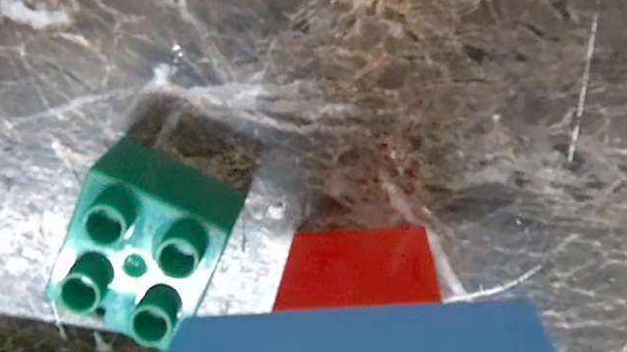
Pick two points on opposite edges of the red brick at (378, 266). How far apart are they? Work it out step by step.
True size ≈ 3.3 cm
Endpoints: (283, 271), (436, 264)
Apparent size = sqrt((436 - 283)^2 + (271 - 264)^2) = 153 px
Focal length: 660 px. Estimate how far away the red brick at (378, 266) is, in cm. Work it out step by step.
Distance = focal length * true size / apparent size = 660 * 3.3 / 153 = 14.2 cm
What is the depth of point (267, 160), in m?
0.155
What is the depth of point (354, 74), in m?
0.149
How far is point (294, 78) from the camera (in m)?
0.149
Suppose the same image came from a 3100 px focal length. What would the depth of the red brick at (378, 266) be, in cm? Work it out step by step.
Distance = focal length * true size / apparent size = 3100 * 3.3 / 153 = 66.9 cm
